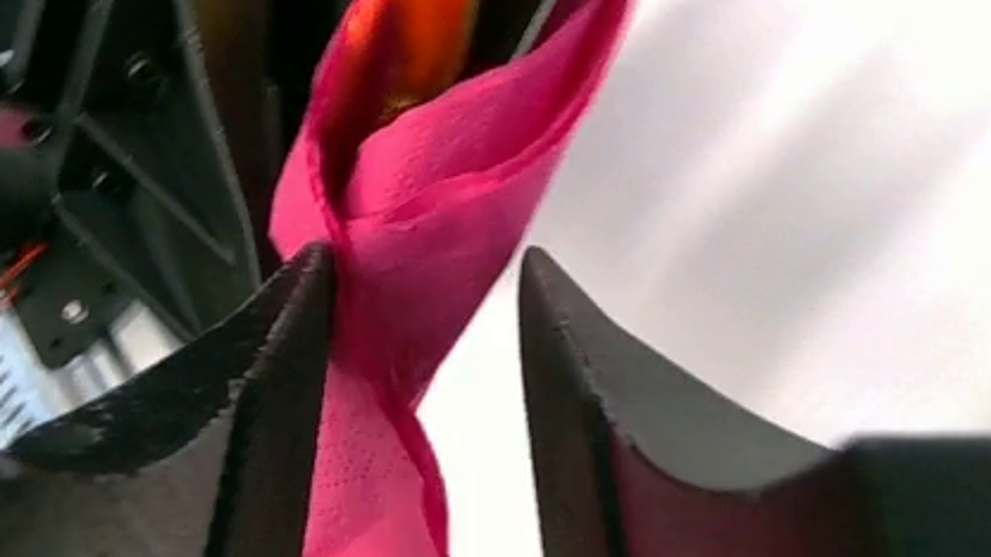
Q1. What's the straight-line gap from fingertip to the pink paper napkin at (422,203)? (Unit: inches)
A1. The gap is 0.5 inches.

